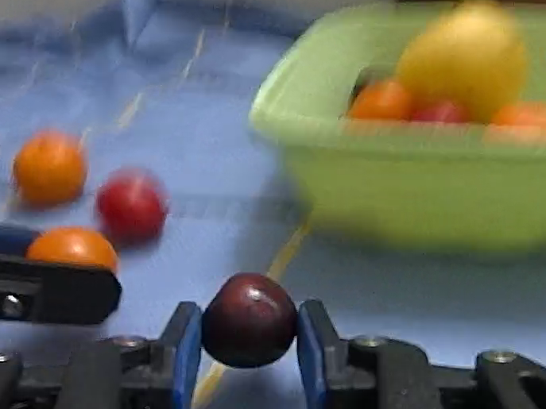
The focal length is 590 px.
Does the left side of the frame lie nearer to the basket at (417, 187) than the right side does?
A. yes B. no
B. no
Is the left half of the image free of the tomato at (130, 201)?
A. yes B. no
B. no
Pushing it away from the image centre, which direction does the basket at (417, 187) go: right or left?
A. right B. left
A. right
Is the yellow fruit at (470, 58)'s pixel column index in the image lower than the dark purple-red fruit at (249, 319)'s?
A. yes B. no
B. no
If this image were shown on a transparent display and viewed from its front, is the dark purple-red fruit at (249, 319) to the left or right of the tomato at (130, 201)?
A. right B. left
A. right
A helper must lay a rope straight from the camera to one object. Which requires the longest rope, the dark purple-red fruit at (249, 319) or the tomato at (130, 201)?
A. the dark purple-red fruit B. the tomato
B. the tomato
